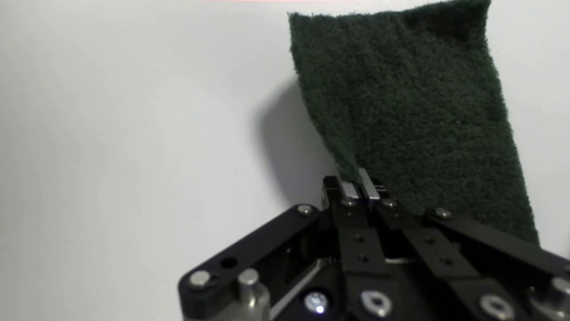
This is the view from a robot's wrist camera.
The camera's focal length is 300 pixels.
the dark towel at (421, 107) observed depth: 16.6 centimeters
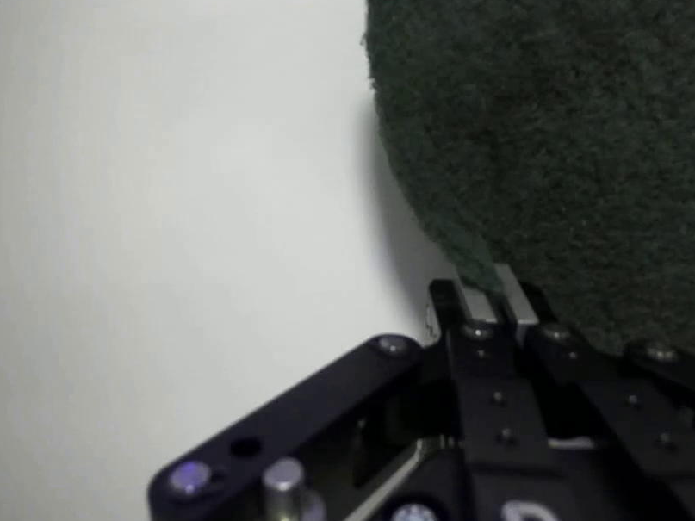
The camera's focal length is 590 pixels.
the thin dark grey-green cloth at (629, 127) observed depth: 16.0 centimeters
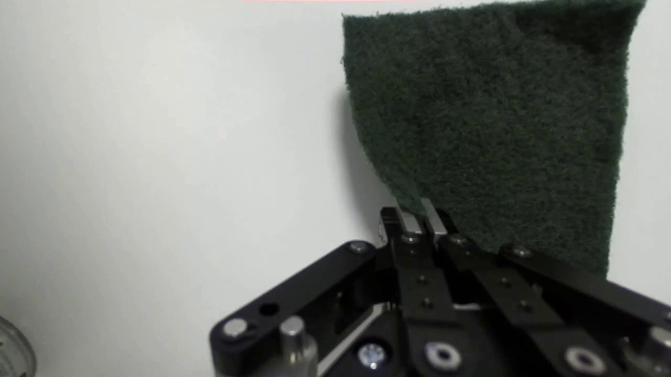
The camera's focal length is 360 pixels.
the towel at (497, 125) observed depth: 16.0 centimeters
